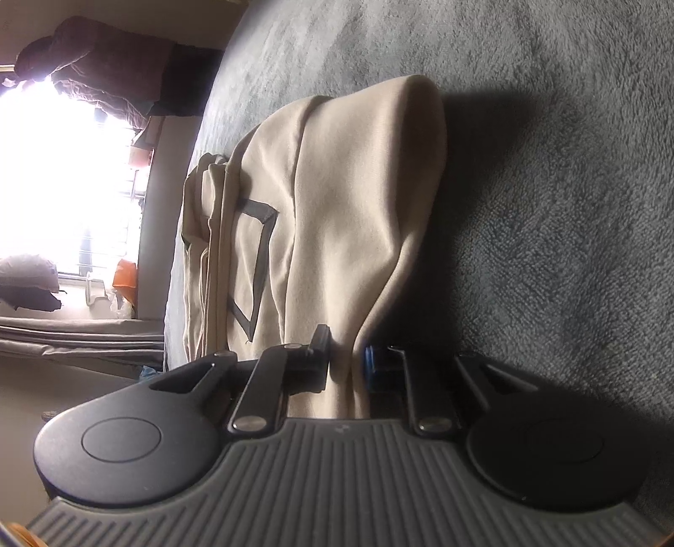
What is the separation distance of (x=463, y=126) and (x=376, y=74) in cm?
8.2

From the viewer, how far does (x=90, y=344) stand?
4.526 ft

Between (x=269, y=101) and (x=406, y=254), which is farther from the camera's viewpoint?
(x=269, y=101)

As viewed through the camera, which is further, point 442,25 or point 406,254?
point 442,25

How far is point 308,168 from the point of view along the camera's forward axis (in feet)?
0.438

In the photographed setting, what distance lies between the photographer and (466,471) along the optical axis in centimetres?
4.4

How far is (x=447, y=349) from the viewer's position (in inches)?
4.73

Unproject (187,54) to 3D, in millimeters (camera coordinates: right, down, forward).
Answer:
(-587, -782, 913)

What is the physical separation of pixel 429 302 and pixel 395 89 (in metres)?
0.086

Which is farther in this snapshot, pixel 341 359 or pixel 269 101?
pixel 269 101

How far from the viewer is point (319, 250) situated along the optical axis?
13.5 cm

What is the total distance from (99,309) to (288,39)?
2571 millimetres

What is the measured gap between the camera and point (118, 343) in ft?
4.866

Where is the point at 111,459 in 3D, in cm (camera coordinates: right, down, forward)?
(-4.3, 3.7, 3.8)

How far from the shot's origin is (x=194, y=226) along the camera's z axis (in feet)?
1.301

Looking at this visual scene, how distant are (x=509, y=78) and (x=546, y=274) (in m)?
0.082

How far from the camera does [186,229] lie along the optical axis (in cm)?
39.4

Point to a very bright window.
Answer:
[63, 177]
